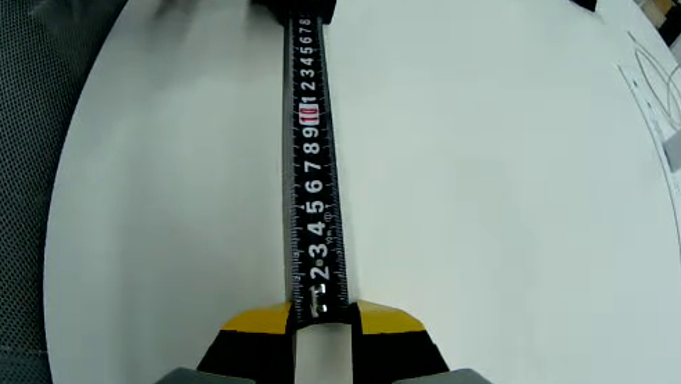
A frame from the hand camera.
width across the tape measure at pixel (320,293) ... 2 centimeters
